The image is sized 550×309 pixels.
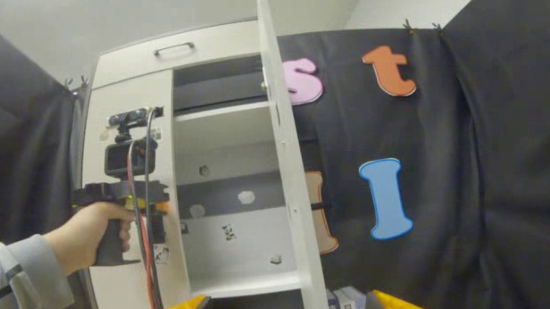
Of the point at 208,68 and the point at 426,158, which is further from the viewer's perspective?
the point at 426,158

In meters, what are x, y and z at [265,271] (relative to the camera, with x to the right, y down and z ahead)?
(-0.030, 0.388, 0.779)

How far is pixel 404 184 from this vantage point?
0.915 meters

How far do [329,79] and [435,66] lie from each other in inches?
18.84

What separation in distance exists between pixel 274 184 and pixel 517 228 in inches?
34.57

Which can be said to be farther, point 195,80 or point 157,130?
point 195,80

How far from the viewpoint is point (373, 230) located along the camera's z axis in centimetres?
88.3

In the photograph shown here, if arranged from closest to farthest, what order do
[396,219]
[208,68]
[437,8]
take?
[208,68], [396,219], [437,8]

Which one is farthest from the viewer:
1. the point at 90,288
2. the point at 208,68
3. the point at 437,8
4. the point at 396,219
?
the point at 437,8

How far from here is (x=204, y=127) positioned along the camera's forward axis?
2.333 feet

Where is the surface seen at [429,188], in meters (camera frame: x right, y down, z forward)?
(0.548, 0.129, 0.901)

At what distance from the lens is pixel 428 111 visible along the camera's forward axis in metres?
0.992

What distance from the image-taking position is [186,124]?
0.670 meters

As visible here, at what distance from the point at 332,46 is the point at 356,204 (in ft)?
2.440

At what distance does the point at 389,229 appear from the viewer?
0.880 meters

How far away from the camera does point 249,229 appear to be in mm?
829

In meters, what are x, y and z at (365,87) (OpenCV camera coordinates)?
(0.345, -0.296, 1.041)

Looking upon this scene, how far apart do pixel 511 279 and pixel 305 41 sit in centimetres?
136.8

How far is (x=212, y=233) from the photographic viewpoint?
82.9 cm

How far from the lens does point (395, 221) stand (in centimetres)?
88.5

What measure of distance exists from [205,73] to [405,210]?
31.56 inches

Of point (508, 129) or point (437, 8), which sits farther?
point (437, 8)

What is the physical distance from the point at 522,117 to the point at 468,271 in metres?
0.677
